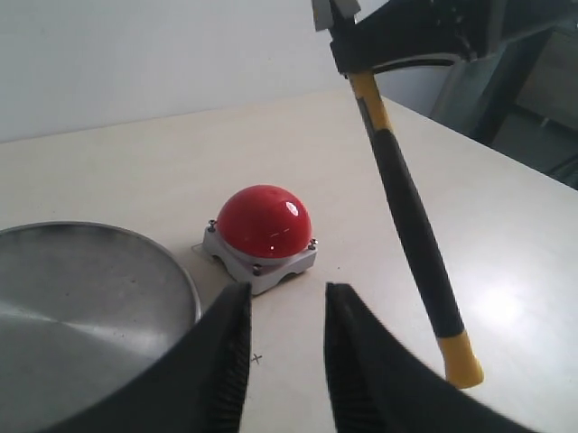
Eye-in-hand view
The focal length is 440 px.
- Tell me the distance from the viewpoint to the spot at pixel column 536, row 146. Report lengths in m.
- 2.819 metres
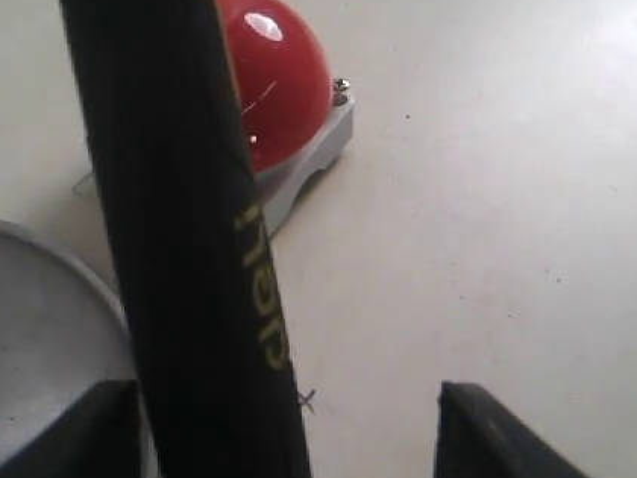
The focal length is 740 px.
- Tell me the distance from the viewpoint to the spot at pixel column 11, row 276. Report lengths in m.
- 0.275 metres
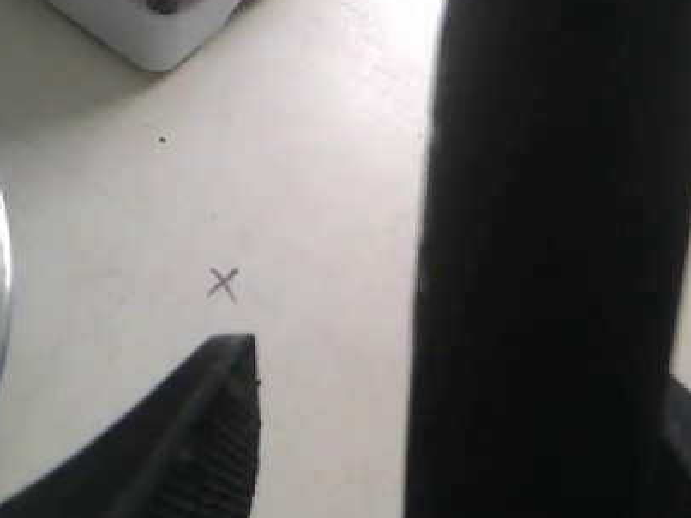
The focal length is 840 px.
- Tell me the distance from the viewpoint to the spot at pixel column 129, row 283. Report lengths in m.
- 0.210 metres
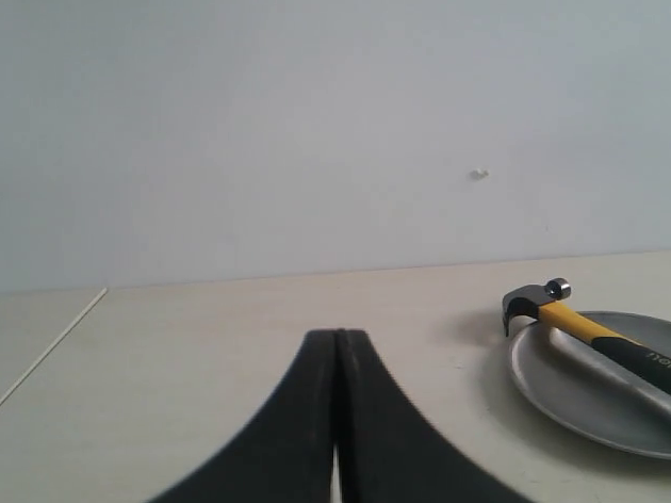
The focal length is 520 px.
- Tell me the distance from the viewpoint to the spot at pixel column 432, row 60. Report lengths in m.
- 0.599 metres
